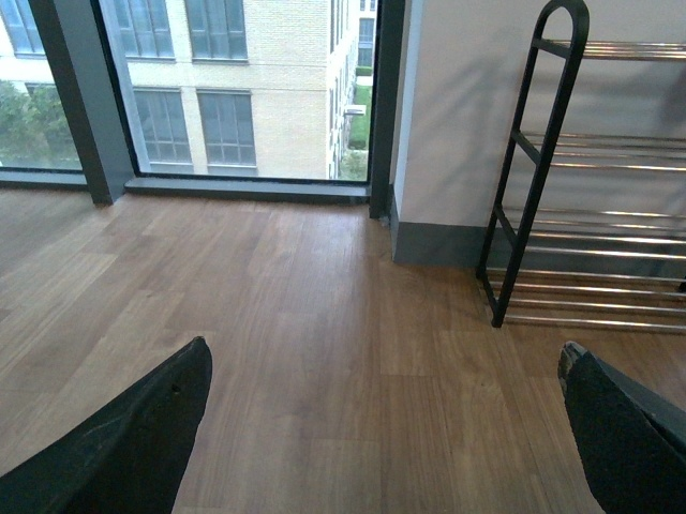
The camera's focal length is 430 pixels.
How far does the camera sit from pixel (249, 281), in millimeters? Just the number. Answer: 993
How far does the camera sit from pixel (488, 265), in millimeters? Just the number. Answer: 1062
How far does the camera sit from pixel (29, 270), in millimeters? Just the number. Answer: 1029
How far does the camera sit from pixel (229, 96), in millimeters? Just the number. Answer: 1435
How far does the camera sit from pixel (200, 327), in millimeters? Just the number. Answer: 851
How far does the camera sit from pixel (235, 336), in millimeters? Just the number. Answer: 830
